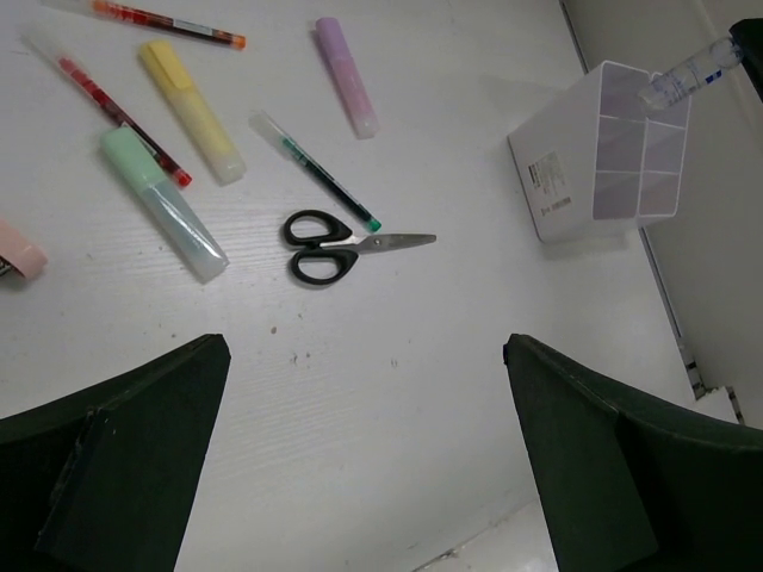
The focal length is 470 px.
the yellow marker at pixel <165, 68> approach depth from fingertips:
26.8 centimeters
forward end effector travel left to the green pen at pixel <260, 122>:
27.7 centimeters
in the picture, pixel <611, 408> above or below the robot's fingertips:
Below
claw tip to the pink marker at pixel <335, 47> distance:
38.4 centimeters
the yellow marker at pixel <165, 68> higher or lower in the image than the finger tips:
Higher
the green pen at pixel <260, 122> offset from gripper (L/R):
Left: 9.8 centimeters
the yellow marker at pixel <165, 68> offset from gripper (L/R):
Left: 15.8 centimeters
